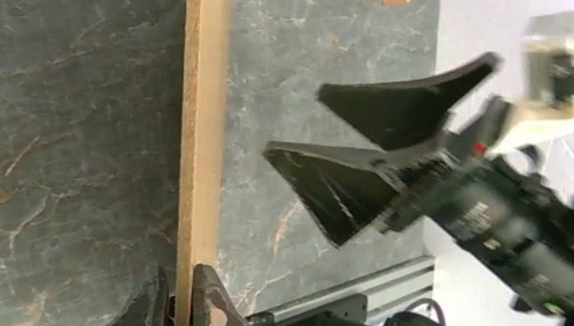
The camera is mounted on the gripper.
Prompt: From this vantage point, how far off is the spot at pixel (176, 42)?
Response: about 44.9 centimetres

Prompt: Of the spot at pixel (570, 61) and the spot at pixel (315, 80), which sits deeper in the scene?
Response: the spot at pixel (315, 80)

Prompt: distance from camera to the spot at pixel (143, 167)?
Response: about 43.2 centimetres

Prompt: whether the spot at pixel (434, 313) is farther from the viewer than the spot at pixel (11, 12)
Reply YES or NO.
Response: YES

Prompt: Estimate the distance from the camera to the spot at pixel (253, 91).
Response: about 52.9 centimetres

